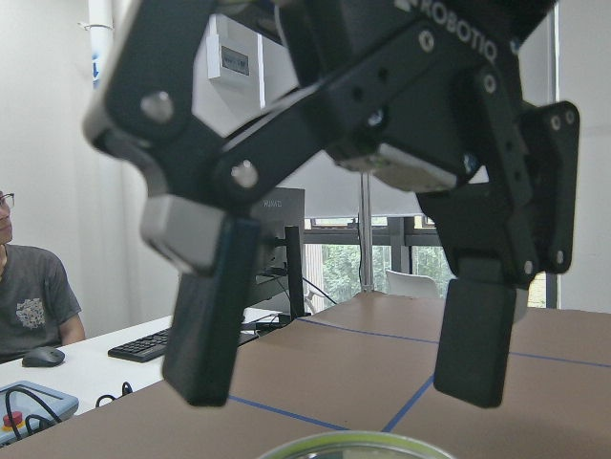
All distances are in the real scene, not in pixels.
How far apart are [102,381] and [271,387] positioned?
0.527 meters

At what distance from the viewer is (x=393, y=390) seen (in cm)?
68.8

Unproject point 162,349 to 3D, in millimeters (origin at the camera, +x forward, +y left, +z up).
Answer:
(1201, 387, -320)

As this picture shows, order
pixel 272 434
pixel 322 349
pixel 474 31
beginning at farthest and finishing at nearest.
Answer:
1. pixel 322 349
2. pixel 272 434
3. pixel 474 31

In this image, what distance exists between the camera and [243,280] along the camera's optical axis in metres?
0.099

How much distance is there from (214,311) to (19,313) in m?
1.689

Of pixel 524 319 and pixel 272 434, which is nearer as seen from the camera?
pixel 272 434

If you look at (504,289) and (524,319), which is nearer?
(504,289)

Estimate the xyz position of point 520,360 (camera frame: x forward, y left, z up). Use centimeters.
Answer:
(79.4, -38.6, -23.2)

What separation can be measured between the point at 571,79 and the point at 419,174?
235.2 cm

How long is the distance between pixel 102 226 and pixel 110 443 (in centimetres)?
207.3

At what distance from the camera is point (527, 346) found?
34.12 inches

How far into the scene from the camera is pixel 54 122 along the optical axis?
2381 millimetres

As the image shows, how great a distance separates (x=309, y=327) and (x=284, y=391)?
35.6 centimetres

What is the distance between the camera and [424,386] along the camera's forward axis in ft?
2.297

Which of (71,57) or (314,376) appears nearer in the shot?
(314,376)

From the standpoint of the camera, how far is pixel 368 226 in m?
1.398

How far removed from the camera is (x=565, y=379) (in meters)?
0.708

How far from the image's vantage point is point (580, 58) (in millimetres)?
2005

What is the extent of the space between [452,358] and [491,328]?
1.9cm

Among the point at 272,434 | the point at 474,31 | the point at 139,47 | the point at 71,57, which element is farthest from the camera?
the point at 71,57

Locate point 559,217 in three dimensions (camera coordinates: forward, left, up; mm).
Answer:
(154, -88, 5)

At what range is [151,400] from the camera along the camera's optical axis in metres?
0.684
